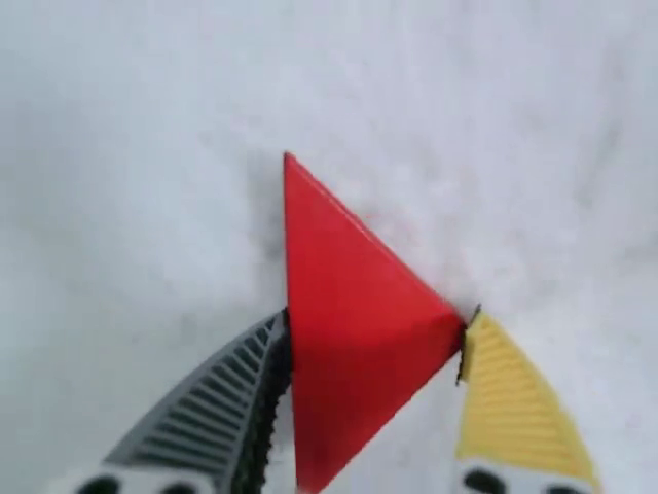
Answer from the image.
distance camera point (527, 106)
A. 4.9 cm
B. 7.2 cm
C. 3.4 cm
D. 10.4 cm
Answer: D. 10.4 cm
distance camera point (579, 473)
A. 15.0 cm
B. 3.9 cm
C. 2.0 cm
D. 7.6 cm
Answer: D. 7.6 cm
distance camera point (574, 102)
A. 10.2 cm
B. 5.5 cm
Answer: A. 10.2 cm
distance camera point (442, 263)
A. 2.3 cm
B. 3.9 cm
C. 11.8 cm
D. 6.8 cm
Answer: C. 11.8 cm
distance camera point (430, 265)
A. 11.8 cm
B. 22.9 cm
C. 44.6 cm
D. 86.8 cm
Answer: A. 11.8 cm
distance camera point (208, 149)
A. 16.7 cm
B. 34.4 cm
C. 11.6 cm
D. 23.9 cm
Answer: C. 11.6 cm
